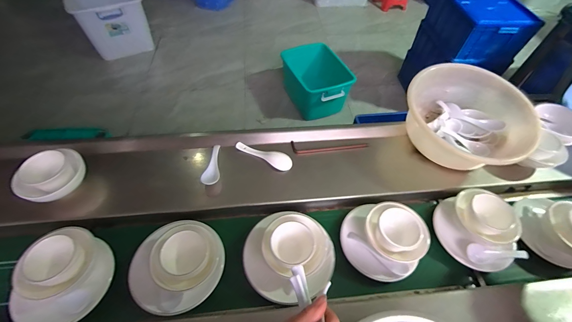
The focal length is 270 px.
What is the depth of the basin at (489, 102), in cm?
61.6
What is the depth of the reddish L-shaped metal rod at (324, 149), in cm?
64.5
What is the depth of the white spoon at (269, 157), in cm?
60.8
